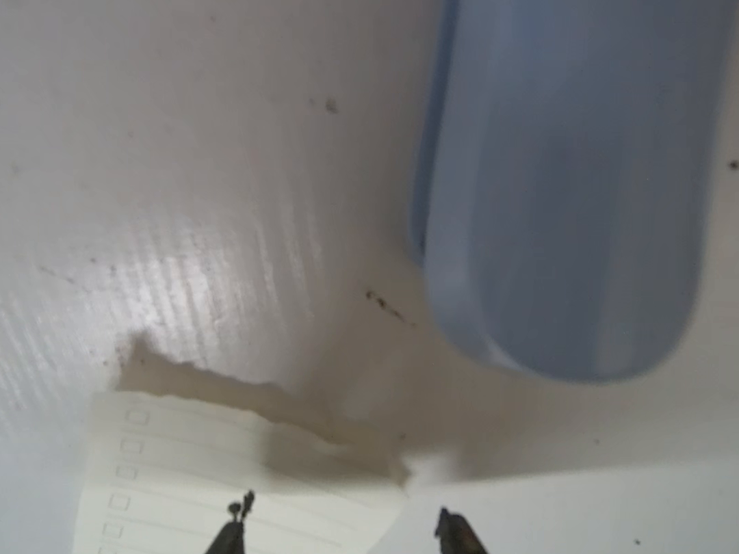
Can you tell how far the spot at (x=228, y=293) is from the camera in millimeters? about 88 millimetres
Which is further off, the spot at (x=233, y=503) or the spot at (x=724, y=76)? the spot at (x=233, y=503)
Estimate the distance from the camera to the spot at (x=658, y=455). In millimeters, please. about 113 millimetres
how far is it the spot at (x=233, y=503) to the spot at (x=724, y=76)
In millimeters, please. about 126 millimetres
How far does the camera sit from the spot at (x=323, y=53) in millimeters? about 73 millimetres
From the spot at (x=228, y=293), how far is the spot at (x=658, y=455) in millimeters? about 105 millimetres
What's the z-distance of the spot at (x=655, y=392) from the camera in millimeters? about 106 millimetres
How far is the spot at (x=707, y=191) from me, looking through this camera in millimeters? about 86 millimetres
